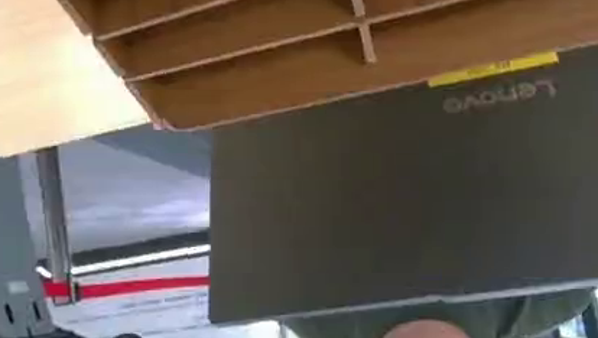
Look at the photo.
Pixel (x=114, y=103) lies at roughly six hundred thirty-seven millimetres from the camera.
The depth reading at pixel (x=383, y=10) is two hundred forty-six millimetres.
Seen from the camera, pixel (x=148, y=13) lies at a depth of two hundred forty millimetres.
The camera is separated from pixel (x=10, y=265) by one thousand four hundred twenty-four millimetres.
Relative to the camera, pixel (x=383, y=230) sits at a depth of three hundred forty-eight millimetres.
